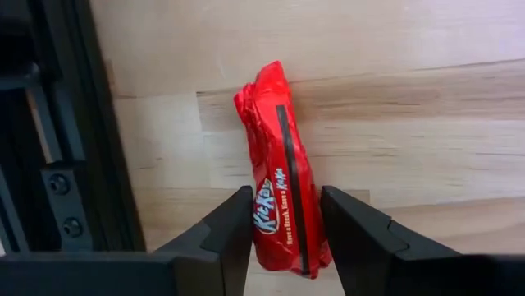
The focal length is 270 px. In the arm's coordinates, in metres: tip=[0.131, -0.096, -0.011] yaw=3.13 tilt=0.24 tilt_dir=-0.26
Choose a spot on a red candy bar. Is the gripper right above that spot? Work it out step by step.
Red candy bar: at (280, 176)
Where the gripper would land: (289, 196)
Error right in the image ≈ 0.000 m
Error up in the image ≈ 0.016 m
Image right, in the arm's axes = (cos(yaw), sin(yaw)) = (cos(3.13), sin(3.13)) = (-1.000, 0.012)
Image up, in the arm's axes = (-sin(yaw), cos(yaw)) = (-0.012, -1.000)
Move = error right × image right + error up × image up = 0.000 × (-1.000, 0.012) + 0.016 × (-0.012, -1.000) = (0.000, -0.016) m
New position = tip + move = (0.131, -0.096) + (0.000, -0.016) = (0.131, -0.112) m
Distance to move = √(0.000² + (-0.016)²) = 0.016 m
Lined up (within 0.02 m)? 0.016 < 0.02, so yes
